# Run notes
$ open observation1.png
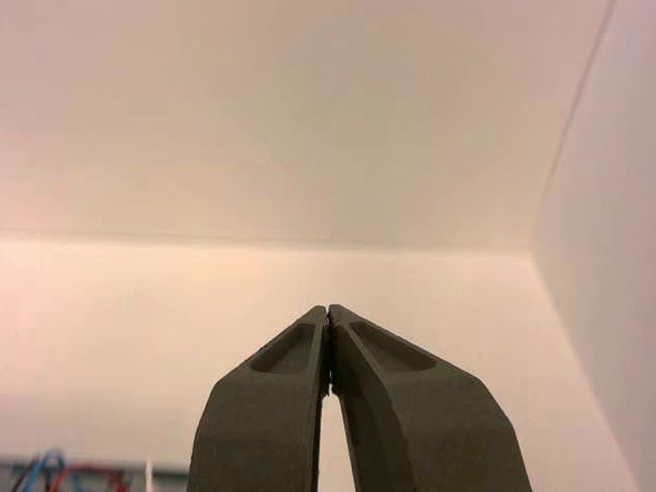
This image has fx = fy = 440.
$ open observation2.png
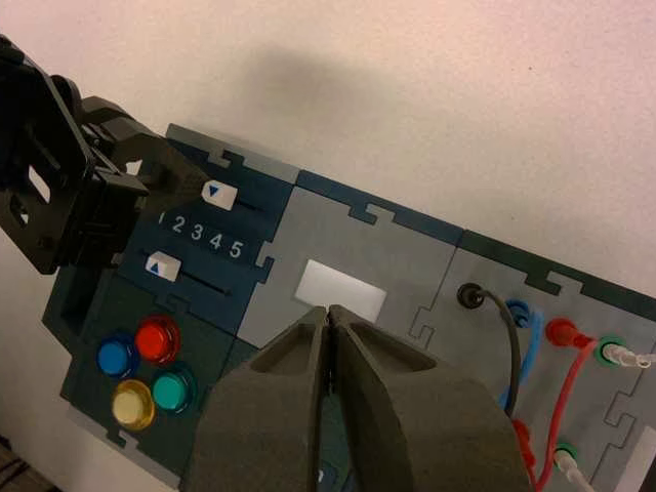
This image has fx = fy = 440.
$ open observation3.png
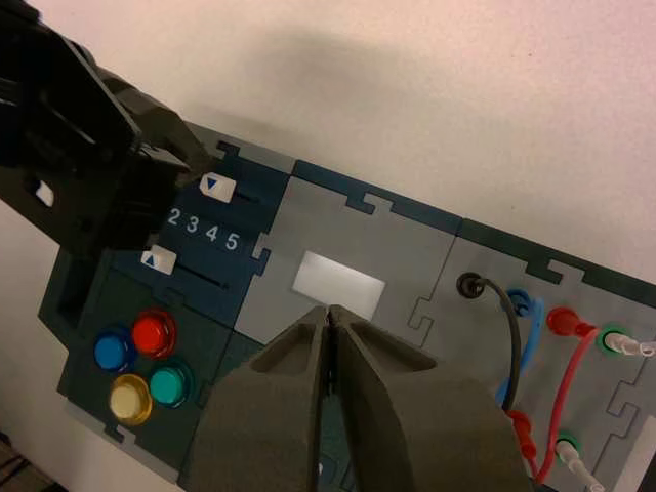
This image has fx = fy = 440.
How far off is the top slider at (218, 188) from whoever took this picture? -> 26.5 cm.
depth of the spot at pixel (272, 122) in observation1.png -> 52.5 cm.
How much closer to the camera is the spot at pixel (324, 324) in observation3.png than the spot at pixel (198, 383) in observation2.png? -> 14.8 cm.
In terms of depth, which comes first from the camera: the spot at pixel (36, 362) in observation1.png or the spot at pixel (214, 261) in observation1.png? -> The spot at pixel (36, 362) in observation1.png.
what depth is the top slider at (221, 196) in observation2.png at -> 26.9 cm.
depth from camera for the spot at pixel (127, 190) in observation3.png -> 13.4 cm.
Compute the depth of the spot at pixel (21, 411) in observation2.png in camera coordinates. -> 41.7 cm.
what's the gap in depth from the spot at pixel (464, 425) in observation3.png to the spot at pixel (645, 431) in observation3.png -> 18.9 cm.
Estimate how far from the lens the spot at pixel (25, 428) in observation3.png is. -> 41.3 cm.
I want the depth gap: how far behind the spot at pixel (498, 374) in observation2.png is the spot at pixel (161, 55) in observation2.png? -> 16.4 cm.
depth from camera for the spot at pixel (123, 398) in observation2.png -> 27.5 cm.
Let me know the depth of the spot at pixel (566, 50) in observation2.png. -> 30.1 cm.
